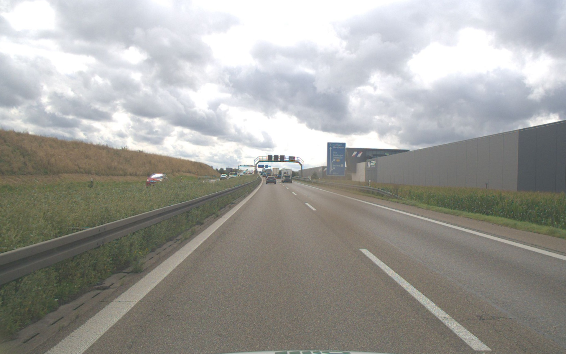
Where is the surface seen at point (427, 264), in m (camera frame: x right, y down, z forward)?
(2.52, 1.55, 8.58)

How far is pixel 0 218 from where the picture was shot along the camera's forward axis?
5.41 meters

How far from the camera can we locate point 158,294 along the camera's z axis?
20.4ft

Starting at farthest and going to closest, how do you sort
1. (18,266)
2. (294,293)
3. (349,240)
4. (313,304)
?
(349,240), (294,293), (313,304), (18,266)

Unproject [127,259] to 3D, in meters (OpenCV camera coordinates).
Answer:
(-2.68, 1.37, 7.99)

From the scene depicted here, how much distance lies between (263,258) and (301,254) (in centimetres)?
92

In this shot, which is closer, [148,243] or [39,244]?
[39,244]

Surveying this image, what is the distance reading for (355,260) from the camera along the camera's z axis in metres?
8.78

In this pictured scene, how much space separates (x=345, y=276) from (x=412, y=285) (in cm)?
109

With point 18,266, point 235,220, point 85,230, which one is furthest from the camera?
point 235,220

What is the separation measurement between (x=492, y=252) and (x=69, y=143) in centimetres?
6599

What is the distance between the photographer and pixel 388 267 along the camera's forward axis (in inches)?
322

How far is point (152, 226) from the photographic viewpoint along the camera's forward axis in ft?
33.3

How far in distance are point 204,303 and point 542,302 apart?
4.21 meters

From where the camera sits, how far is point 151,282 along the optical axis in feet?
22.7

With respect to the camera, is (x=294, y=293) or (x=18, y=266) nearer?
(x=18, y=266)

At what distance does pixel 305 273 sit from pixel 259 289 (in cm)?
133

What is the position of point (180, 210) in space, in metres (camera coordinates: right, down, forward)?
(-2.99, 0.95, 13.28)

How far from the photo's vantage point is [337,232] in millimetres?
13242

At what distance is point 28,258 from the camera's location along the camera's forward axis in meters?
5.03

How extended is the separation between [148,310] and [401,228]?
33.9ft

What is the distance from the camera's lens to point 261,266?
27.1 ft

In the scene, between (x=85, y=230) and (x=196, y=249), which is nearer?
(x=85, y=230)
